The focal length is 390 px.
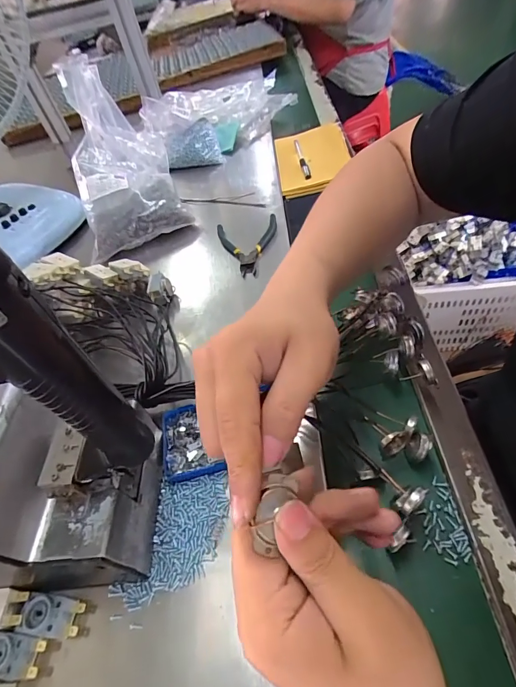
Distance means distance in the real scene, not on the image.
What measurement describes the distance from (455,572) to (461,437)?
0.11 meters

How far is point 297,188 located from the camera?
2.173ft

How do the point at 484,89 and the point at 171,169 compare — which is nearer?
the point at 484,89

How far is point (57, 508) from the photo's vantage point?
27.8cm

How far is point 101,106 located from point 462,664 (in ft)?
2.85

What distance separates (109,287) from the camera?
49.7 cm

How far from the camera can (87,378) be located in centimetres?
22.6

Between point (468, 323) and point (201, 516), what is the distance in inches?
43.54

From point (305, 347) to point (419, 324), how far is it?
0.23 m

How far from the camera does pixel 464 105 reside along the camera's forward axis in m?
0.30

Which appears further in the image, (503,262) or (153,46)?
(153,46)

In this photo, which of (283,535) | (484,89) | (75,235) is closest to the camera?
(283,535)

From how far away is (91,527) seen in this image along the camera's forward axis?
10.50 inches

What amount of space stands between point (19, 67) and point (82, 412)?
38.35 inches

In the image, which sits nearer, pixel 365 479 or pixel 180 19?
pixel 365 479

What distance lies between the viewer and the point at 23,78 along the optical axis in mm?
865

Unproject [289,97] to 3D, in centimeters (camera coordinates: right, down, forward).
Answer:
(7.2, -57.3, 90.2)

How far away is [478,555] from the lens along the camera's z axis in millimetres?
296

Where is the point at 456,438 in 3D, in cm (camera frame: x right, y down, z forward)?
(18.2, 8.8, 35.5)

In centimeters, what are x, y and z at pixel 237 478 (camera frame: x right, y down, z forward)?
(-0.9, 6.1, 17.5)

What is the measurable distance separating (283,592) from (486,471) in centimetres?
25.0

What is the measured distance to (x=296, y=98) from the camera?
92.6 centimetres

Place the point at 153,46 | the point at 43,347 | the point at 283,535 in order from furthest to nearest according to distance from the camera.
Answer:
the point at 153,46
the point at 43,347
the point at 283,535
